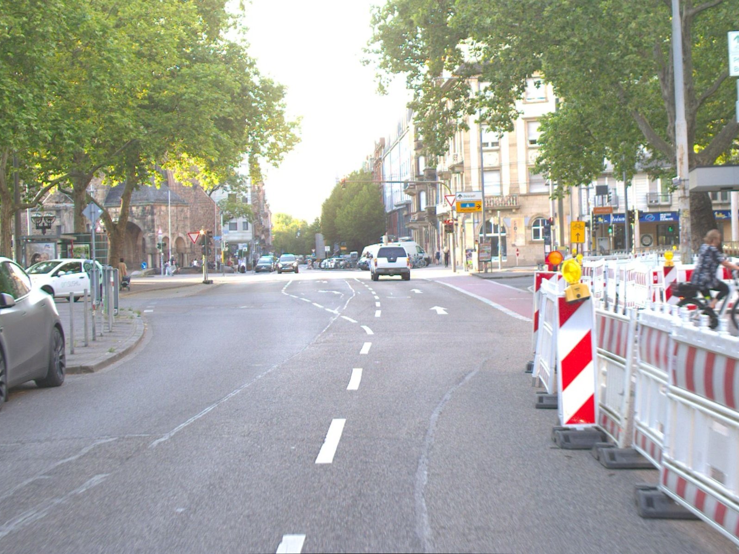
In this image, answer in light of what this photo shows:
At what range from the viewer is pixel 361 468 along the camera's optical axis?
11.5 meters

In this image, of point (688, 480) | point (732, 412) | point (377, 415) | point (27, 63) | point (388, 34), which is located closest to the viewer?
point (732, 412)

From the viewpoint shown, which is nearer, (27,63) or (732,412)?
(732,412)

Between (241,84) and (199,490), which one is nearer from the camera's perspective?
(199,490)

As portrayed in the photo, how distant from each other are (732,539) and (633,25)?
36663mm

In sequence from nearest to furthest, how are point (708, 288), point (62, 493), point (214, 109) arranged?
point (62, 493) < point (708, 288) < point (214, 109)

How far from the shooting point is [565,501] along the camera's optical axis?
9986mm

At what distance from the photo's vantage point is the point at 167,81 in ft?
232

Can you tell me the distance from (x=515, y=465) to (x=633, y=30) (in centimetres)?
3259

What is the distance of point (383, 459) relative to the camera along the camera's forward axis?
39.0ft

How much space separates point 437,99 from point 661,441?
154 feet

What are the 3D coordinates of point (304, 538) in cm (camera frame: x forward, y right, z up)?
(861, -36, -141)

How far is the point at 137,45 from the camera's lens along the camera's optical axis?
6572 cm

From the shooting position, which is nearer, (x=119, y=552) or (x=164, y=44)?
(x=119, y=552)

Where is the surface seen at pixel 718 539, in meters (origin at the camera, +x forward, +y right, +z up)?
(8.27, 1.82, -1.36)

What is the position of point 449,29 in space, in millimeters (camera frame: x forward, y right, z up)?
(47695, 2410, 7425)

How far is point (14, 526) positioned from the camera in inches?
355

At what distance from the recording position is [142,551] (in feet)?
26.9

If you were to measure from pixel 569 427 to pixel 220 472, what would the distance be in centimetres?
408

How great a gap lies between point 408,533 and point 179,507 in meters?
1.59

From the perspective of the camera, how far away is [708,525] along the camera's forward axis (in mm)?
8295

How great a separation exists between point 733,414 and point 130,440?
21.8 ft

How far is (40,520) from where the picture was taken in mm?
9271
